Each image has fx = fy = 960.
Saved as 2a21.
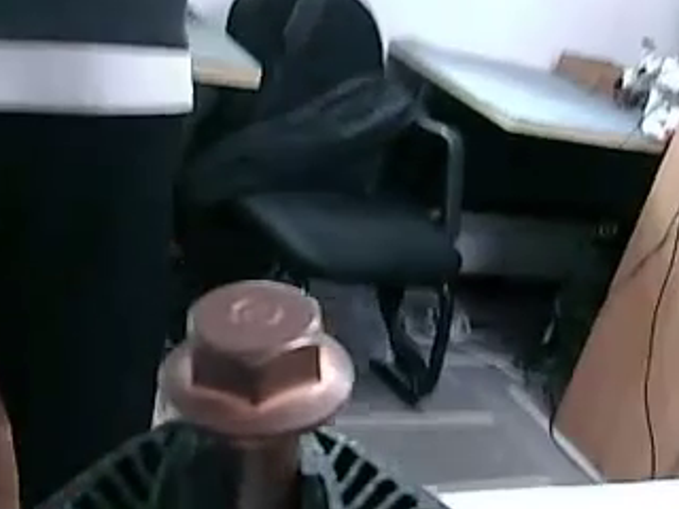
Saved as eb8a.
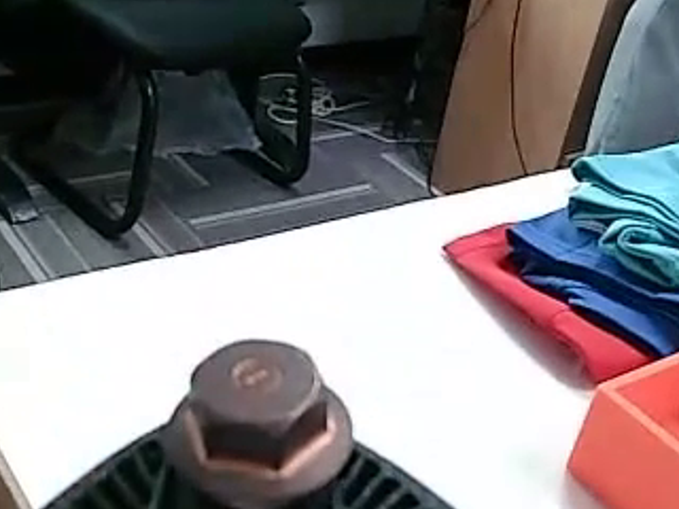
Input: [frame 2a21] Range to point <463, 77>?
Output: 7.8 ft
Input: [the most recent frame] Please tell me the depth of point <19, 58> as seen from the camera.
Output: 7.1 ft
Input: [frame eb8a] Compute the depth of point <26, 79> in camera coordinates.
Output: 7.4 ft
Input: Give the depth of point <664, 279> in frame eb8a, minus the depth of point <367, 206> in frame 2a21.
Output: -5.7 ft
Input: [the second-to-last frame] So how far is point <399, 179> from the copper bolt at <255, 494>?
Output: 7.6 ft
